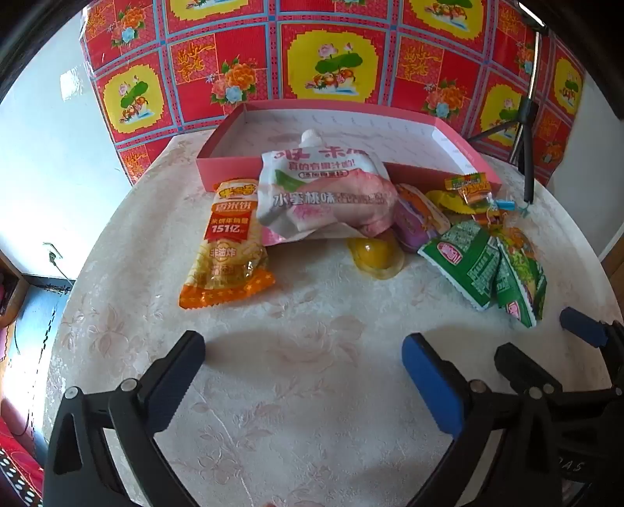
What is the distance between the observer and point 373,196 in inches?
4.39

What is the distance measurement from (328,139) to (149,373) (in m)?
0.268

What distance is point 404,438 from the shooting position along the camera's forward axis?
8.6cm

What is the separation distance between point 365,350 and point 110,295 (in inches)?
6.71

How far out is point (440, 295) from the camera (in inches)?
5.21

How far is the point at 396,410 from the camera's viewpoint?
0.095m

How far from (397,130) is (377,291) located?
0.266 m

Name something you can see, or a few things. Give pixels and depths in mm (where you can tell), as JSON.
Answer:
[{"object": "white peach-print spout pouch", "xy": [324, 195], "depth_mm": 110}, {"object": "clear yellow jelly cup", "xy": [374, 254]}, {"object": "round table", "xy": [312, 390], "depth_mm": 103}, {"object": "orange-and-yellow rice cracker bag", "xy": [228, 250], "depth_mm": 126}, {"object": "shallow pink cardboard box", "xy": [234, 164], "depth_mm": 163}]

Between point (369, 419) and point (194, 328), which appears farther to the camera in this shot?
point (194, 328)

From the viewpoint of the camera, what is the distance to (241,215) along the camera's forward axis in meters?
0.138

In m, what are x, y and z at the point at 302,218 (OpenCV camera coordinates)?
(0.000, -0.021, 0.109)

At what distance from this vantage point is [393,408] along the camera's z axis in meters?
0.096

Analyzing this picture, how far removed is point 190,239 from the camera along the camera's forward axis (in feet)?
0.521

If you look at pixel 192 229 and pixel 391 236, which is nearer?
pixel 391 236

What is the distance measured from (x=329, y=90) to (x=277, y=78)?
69 mm

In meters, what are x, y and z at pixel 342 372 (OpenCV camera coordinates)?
(0.020, 0.053, 0.108)

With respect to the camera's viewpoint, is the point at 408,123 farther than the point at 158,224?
Yes

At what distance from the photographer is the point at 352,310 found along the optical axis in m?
0.128
